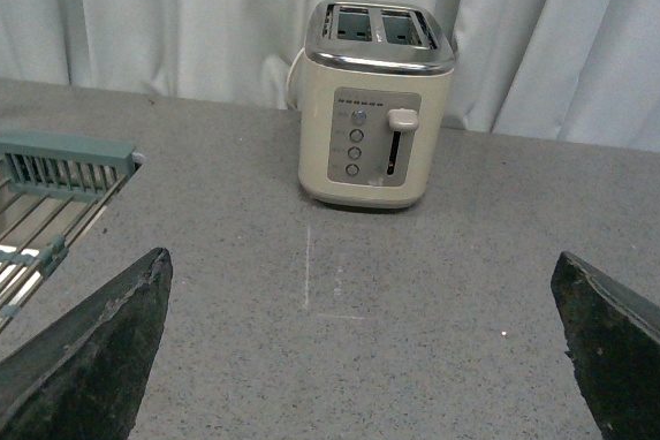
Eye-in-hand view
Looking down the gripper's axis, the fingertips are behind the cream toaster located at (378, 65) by 348 millimetres.
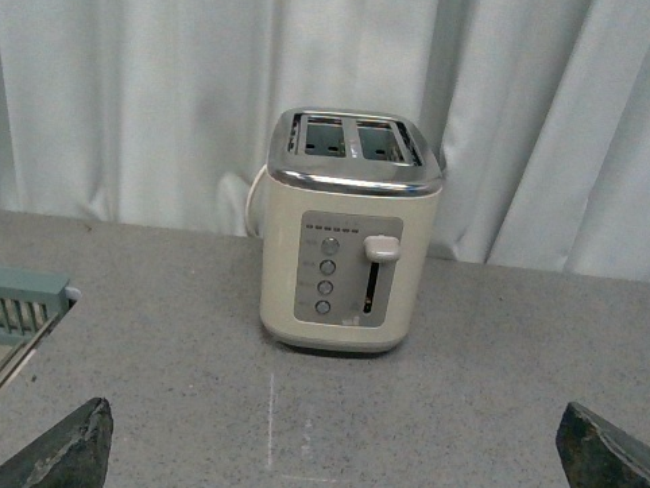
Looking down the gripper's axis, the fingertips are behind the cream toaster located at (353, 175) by 358 millimetres.
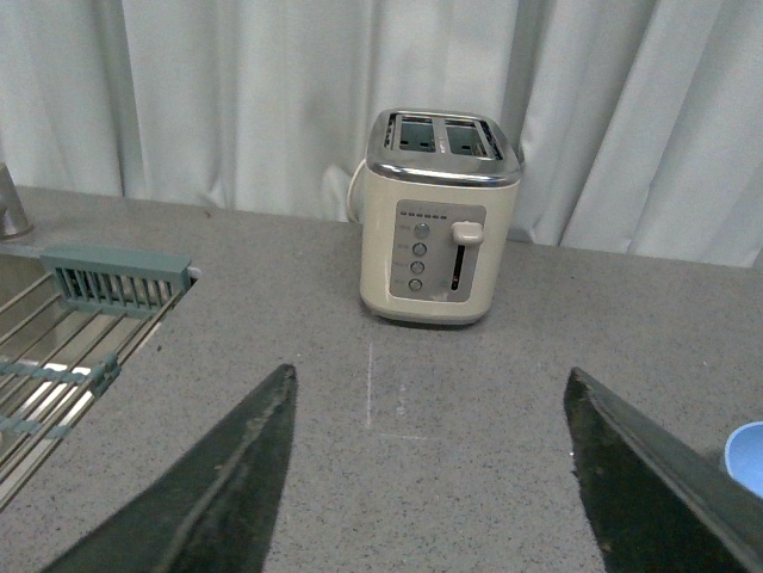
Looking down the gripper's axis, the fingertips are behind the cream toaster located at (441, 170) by 353 millimetres.
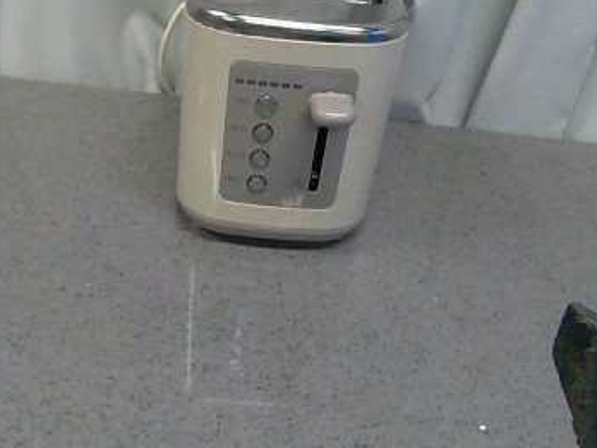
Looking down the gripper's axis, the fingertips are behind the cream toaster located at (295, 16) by 355 millimetres.
